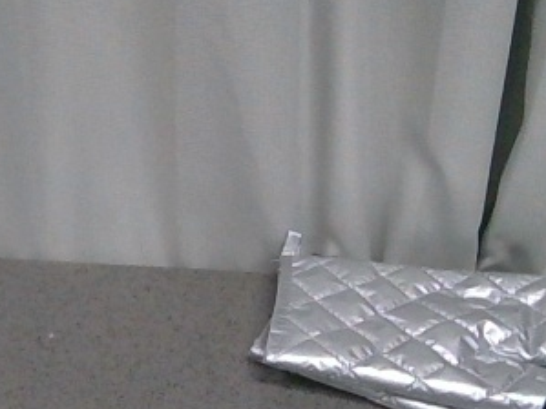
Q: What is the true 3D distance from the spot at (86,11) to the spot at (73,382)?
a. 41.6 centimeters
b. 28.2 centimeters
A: b
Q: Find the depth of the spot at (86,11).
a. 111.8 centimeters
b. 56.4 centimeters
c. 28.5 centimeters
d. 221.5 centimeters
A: b
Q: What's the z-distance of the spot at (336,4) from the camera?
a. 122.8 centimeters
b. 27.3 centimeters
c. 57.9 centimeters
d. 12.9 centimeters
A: c
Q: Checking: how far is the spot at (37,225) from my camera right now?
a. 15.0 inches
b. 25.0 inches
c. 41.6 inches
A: b
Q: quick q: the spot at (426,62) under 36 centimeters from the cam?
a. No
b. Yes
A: a
